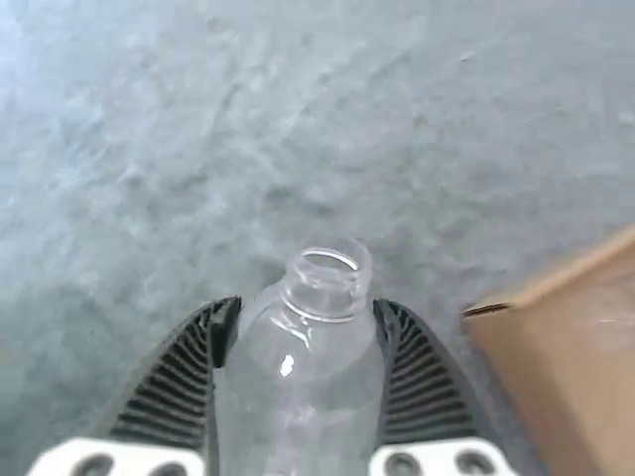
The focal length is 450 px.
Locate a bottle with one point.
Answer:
[298,396]

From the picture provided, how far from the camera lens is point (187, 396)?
0.297 feet

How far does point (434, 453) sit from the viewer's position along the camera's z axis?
3.01 inches

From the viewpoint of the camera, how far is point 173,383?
0.304ft

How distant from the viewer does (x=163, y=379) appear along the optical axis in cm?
9.3
